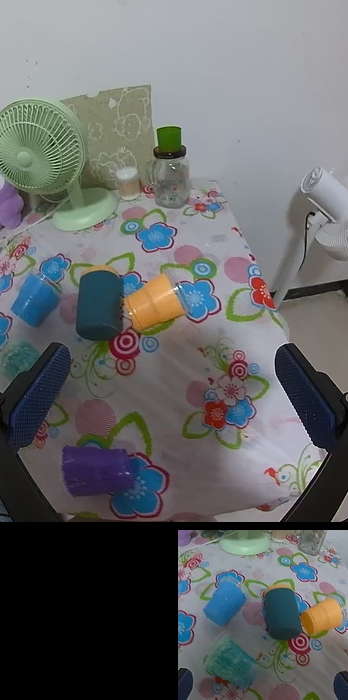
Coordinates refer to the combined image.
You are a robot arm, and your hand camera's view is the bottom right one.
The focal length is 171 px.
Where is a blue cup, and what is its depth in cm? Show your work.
Position in the image: (224, 602)
Edges: (213, 594), (238, 611)
Span in pixels = √((238 - 213)² + (611 - 594)²) = 30 px
Physical span ≈ 6.1 cm
Depth = focal length × physical span / span in pixels = 171 × 6.1 / 30 = 34.8 cm
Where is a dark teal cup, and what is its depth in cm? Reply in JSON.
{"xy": [283, 614], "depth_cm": 31.9}
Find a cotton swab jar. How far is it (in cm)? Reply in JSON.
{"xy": [280, 530], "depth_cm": 52.2}
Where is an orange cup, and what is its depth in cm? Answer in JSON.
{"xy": [321, 616], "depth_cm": 32.3}
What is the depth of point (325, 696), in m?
0.285
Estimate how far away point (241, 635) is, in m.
0.341
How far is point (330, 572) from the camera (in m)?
0.499
